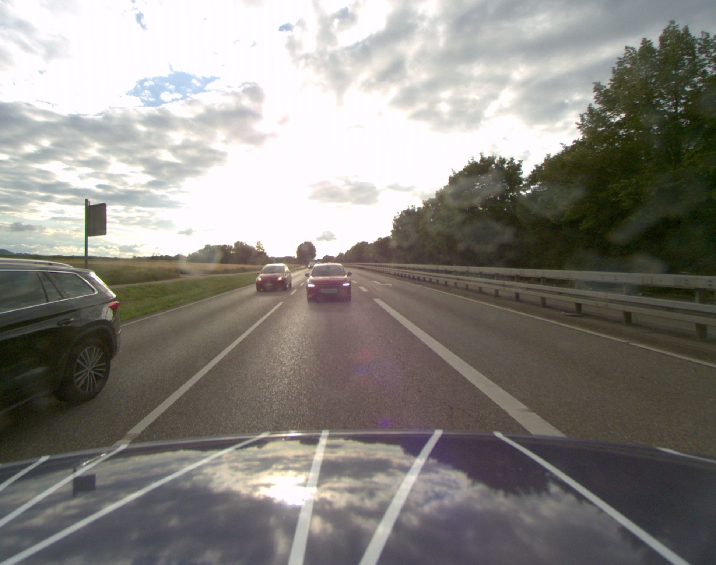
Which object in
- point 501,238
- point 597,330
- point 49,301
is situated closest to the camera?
point 49,301

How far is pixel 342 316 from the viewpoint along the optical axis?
393 inches

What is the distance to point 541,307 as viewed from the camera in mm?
10615

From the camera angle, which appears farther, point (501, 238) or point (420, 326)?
point (501, 238)

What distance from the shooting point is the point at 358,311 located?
431 inches

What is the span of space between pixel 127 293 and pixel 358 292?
11736mm

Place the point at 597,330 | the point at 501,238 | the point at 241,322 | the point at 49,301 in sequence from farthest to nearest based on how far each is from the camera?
the point at 501,238 > the point at 241,322 > the point at 597,330 > the point at 49,301

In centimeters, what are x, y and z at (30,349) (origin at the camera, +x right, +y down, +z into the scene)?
(-308, 63, 290)

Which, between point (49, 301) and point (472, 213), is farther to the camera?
point (472, 213)

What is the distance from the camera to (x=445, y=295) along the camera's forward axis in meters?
14.9

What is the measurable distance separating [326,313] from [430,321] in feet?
10.4

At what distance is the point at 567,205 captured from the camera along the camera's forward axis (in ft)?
70.8

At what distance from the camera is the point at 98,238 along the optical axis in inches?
379

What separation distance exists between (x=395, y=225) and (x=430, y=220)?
51.4 feet

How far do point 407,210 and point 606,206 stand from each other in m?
50.7

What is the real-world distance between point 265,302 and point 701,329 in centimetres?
1213

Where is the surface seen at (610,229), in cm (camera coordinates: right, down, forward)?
(1541, -335, 2219)

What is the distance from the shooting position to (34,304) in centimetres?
314

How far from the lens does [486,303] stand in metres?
11.9

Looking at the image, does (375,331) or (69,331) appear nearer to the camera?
(69,331)

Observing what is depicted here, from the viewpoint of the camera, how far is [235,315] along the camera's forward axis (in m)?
10.5

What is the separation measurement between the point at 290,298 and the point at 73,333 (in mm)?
11654

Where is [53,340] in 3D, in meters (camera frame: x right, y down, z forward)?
(-3.17, 0.61, 3.24)
